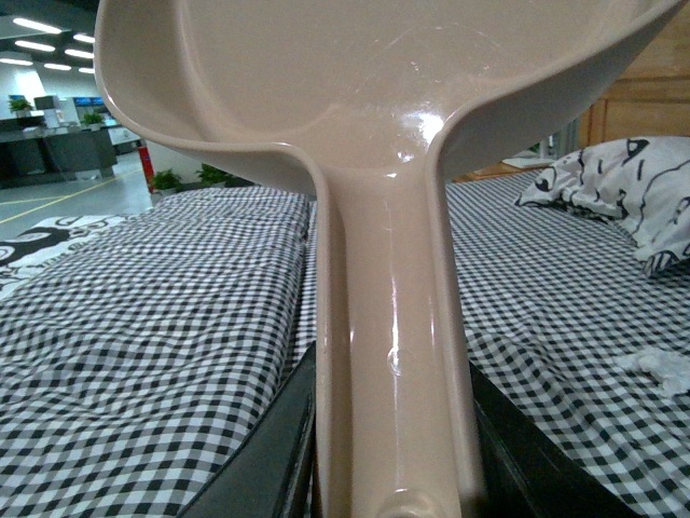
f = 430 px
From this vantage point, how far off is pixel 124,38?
0.18 meters
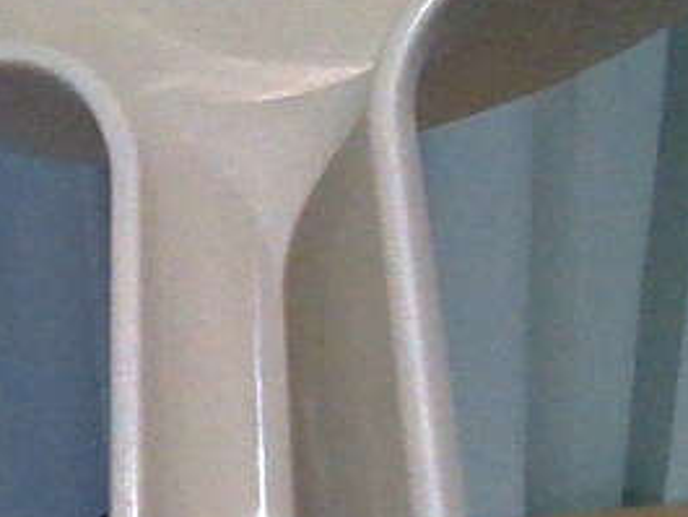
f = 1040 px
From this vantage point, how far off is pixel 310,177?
0.11 meters
